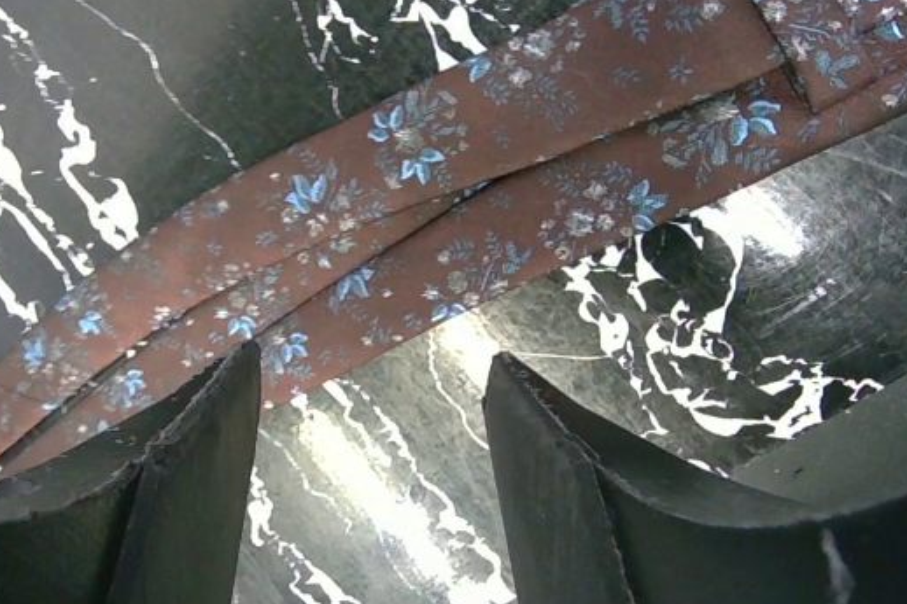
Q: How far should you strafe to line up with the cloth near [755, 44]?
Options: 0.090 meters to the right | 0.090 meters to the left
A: 0.090 meters to the right
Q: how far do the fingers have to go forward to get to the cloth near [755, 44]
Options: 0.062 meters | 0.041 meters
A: 0.062 meters
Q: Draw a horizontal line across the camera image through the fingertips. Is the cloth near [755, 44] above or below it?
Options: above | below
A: above
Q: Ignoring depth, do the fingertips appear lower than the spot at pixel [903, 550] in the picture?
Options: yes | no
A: no
